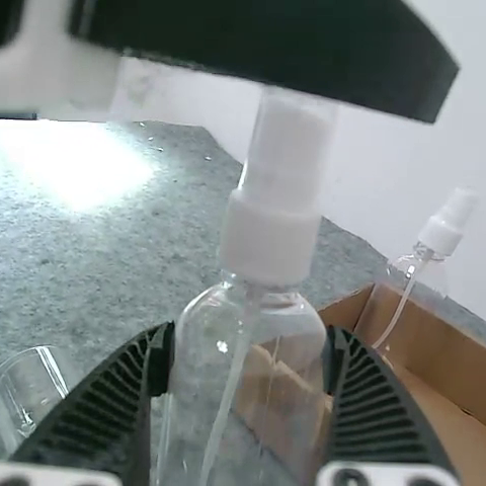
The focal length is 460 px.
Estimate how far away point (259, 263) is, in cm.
11.1
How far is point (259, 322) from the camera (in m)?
0.12
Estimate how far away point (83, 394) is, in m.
0.10
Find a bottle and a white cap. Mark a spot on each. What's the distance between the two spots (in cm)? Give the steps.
Bottle: pixel (421, 267), depth ≈ 28.7 cm
White cap: pixel (441, 233), depth ≈ 27.5 cm
Difference across the image ≈ 2.3 cm
Depth difference = 28.7 - 27.5 = 1.2 cm
Distance = √(difference across the image² + depth difference²) = √(2.3² + 1.2²) = 2.6 cm
